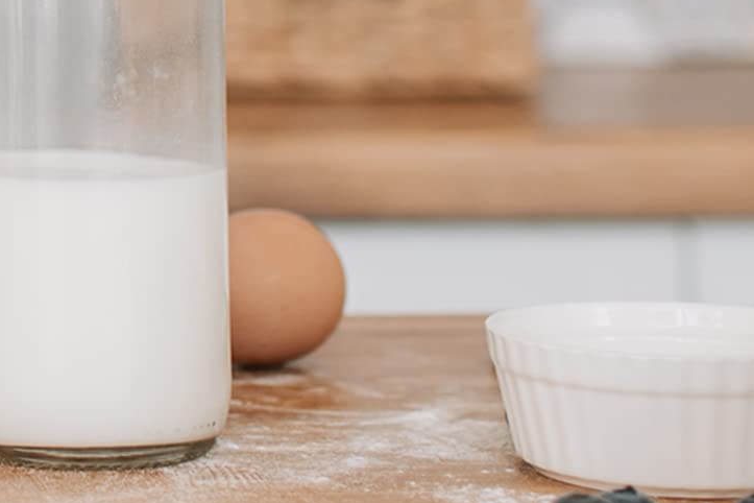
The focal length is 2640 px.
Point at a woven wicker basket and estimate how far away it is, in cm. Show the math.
Pixel: (371, 23)
Endpoints: (227, 8), (530, 31)
Apparent size = sqrt((530 - 227)^2 + (31 - 8)^2) = 304 px
Real size: about 17.6 cm
Distance from the camera = focal length * real size / apparent size = 2640 * 17.6 / 304 = 152.8 cm
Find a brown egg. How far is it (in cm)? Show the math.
Pixel: (281, 286)
Endpoints: (278, 210), (283, 361)
Apparent size = sqrt((283 - 278)^2 + (361 - 210)^2) = 151 px
Real size: about 4.7 cm
Distance from the camera = focal length * real size / apparent size = 2640 * 4.7 / 151 = 82.2 cm
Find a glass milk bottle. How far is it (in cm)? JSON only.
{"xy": [72, 27], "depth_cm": 70.9}
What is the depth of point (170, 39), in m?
0.72
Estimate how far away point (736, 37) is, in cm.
178.1
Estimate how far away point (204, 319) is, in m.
0.72
